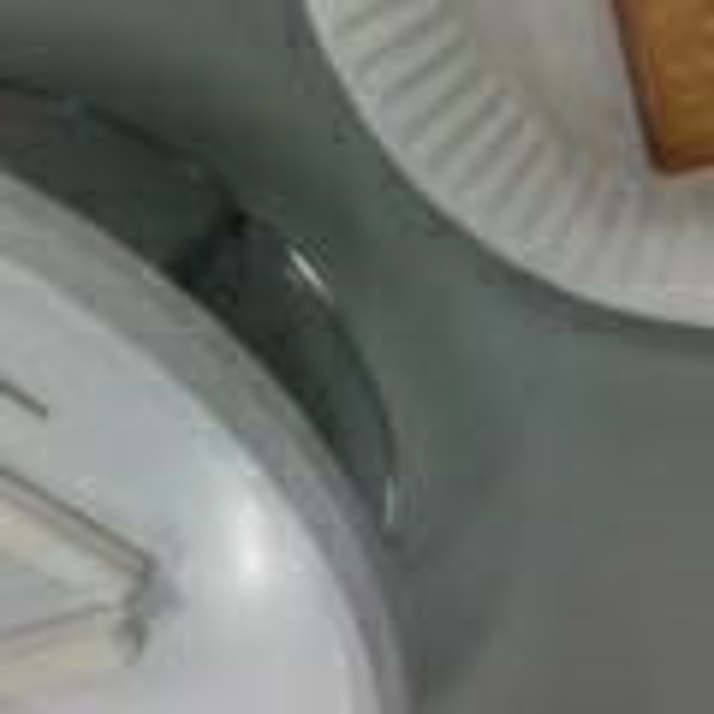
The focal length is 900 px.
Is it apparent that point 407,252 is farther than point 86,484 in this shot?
Yes

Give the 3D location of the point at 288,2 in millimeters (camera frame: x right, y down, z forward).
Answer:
(-24, -92, 220)

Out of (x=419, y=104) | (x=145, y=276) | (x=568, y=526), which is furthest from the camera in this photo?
(x=568, y=526)

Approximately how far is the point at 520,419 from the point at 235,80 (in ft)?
0.402

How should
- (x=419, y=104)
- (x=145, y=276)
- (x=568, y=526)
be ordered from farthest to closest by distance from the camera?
(x=568, y=526) > (x=419, y=104) > (x=145, y=276)

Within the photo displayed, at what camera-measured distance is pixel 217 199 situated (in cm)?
24.2

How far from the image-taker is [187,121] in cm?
23.7

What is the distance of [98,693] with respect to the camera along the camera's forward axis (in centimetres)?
21.6

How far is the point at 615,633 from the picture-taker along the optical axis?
0.297m

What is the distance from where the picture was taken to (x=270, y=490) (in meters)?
0.172

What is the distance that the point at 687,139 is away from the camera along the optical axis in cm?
18.5

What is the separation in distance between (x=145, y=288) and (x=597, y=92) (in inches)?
4.77

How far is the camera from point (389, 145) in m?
0.214

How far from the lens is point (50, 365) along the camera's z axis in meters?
0.178

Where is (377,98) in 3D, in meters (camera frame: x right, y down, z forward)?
(-0.002, -0.067, 0.210)

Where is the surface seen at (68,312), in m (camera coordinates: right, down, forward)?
(-0.055, -0.013, 0.157)

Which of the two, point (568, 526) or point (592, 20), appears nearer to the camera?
point (592, 20)

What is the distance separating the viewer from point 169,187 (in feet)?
0.776

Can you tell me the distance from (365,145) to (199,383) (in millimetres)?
96

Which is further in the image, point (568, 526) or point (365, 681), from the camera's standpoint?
point (568, 526)

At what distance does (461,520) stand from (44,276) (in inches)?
6.50

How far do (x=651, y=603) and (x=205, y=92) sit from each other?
203mm

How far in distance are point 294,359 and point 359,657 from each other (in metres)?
0.100
